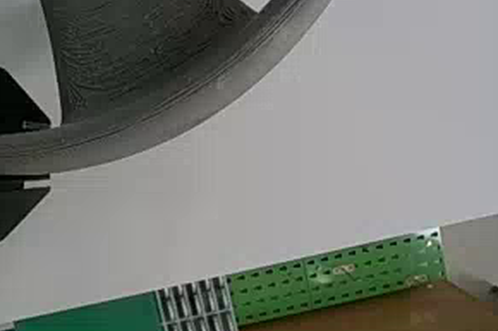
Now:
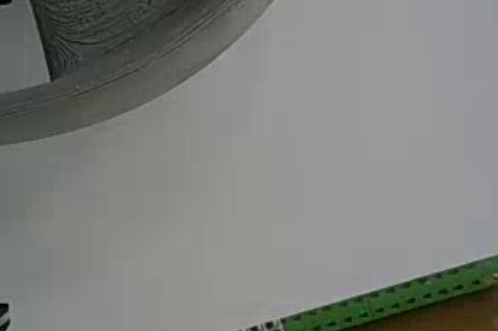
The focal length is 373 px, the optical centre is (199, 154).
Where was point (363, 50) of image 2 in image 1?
[283, 113]
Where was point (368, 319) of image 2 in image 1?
[305, 308]
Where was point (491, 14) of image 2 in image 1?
[361, 99]
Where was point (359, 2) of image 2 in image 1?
[283, 83]
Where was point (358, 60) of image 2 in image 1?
[279, 119]
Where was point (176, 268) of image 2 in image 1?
[155, 238]
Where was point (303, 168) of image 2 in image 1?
[240, 182]
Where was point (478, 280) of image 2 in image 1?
[402, 281]
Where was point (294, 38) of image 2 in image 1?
[242, 101]
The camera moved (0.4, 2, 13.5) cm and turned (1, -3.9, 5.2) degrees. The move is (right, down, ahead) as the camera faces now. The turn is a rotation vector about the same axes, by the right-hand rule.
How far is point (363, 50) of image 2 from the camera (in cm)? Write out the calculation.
Same point in image 1: (283, 113)
Lens distortion: small
Corrected for the turn = (283, 113) rotated by (-1, 3.9, -5.2) degrees = (306, 110)
Disparity in y = 110 - 50 = 60 px
Pixels from centre = 110 - 154 = -44 px
Depth = (focal length * move down - pixels from centre * move ahead) / disparity = (373 * 2 - (-44) * 13.5) / 60 = (746 - (-594)) / 60 = 1340 / 60 = 22.3 cm
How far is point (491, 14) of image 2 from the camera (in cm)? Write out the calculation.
Same point in image 1: (361, 99)
Lens distortion: too large to triangulate
Estimated depth ≈ 21.6 cm
